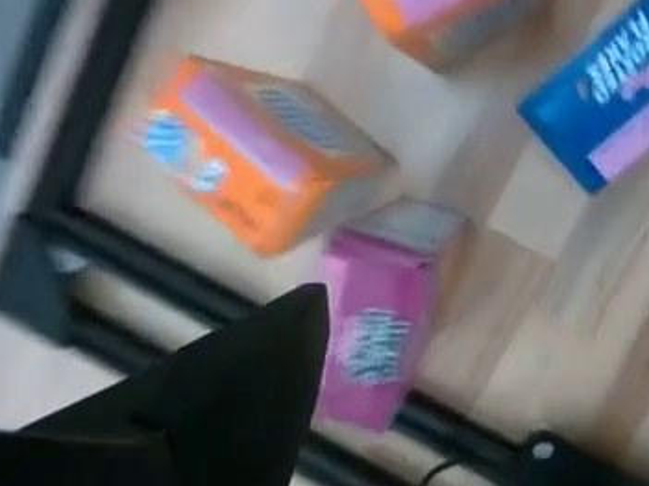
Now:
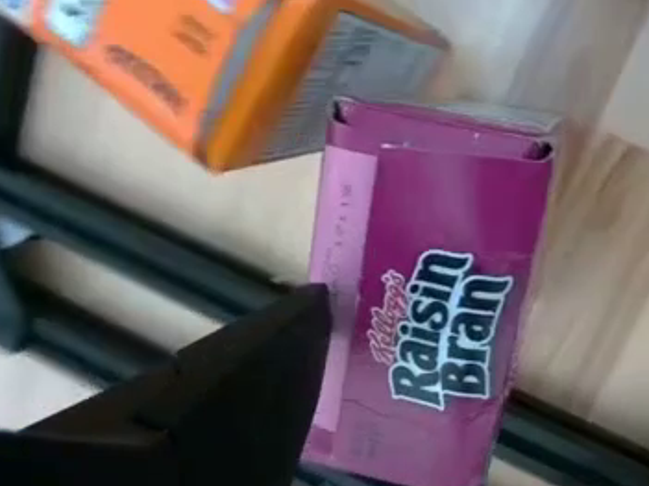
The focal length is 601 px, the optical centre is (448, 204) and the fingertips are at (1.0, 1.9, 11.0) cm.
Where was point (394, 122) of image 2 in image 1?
[358, 245]
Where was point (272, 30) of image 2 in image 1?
[306, 197]
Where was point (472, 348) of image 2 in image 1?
[389, 356]
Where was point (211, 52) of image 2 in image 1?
[276, 206]
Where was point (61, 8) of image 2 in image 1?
[202, 176]
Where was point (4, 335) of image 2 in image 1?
[56, 337]
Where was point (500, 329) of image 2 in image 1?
[403, 348]
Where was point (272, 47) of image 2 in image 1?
[306, 205]
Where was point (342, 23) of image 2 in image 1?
[339, 184]
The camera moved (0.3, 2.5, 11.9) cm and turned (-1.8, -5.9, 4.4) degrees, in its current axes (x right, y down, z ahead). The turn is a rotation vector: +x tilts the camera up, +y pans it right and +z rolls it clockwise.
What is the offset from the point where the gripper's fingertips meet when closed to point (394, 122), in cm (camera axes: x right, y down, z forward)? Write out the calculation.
In image 1: (358, 245)
Lens distortion: small
Without the rotation = (358, 245) rotated by (1.8, 5.9, -4.4) degrees = (423, 230)
Shift in y = 230 - 122 = 108 px
Pixels from centre = 230 - 204 = 26 px
Depth = (focal length × move down - pixels from centre × move ahead) / shift = (601 × 2.5 - 26 × 11.9) / 108 = (1502.5 - 309.4) / 108 = 1193.1 / 108 = 11.0 cm
Right of the camera = (x - centre x) × depth / focal length = (394 - 448) × 11.0 / 601 = -1.0 cm
Down from the camera = (y - centre y) × depth / focal length = (122 - 204) × 11.0 / 601 = -1.5 cm
Offset = (right, down, depth) - fingertips = (-1.0, -1.5, 11.0) - (1.0, 1.9, 11.0) = (-2.0, -3.4, 0.0) cm
Between the fingers? no
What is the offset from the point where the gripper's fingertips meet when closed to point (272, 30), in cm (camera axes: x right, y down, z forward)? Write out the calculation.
In image 1: (306, 197)
Lens distortion: small
Without the rotation = (306, 197) rotated by (1.8, 5.9, -4.4) degrees = (369, 187)
Shift in y = 187 - 30 = 157 px
Pixels from centre = 187 - 204 = -17 px
Depth = (focal length × move down - pixels from centre × move ahead) / shift = (601 × 2.5 - (-17) × 11.9) / 157 = (1502.5 - (-202.3)) / 157 = 1704.8 / 157 = 10.9 cm
Right of the camera = (x - centre x) × depth / focal length = (272 - 448) × 10.9 / 601 = -3.2 cm
Down from the camera = (y - centre y) × depth / focal length = (30 - 204) × 10.9 / 601 = -3.2 cm
Offset = (right, down, depth) - fingertips = (-3.2, -3.2, 10.9) - (1.0, 1.9, 11.0) = (-4.2, -5.1, -0.1) cm
Between the fingers? no
